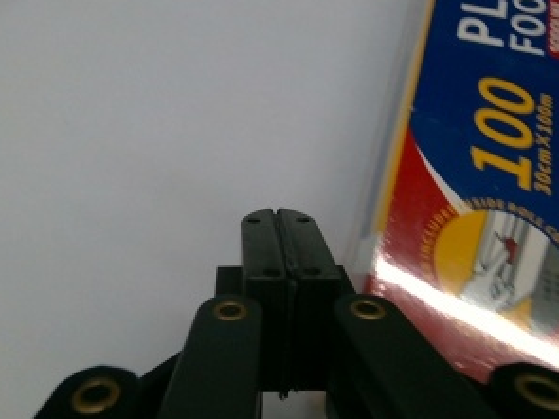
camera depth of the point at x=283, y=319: 7.7 cm.
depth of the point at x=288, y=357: 7.9 cm.
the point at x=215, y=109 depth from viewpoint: 18.9 cm.
